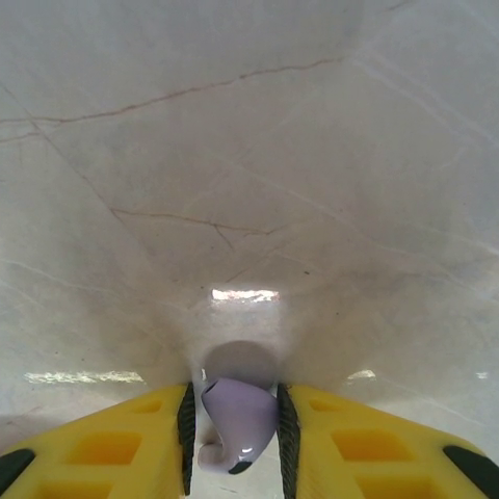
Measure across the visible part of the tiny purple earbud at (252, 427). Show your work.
True size ≈ 1.3 cm
Opposite edges: (214, 425), (275, 429)
Apparent size = √((275 − 214)² + (429 − 425)²) = 61 px
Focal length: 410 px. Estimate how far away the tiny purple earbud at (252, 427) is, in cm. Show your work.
Distance from the camera = focal length × true size / apparent size = 410 × 1.3 / 61 = 8.7 cm
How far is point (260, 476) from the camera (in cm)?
10.8
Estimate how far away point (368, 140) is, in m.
0.061
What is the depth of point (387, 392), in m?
0.090
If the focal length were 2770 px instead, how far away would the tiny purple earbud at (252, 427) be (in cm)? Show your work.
Distance from the camera = focal length × true size / apparent size = 2770 × 1.3 / 61 = 59.0 cm
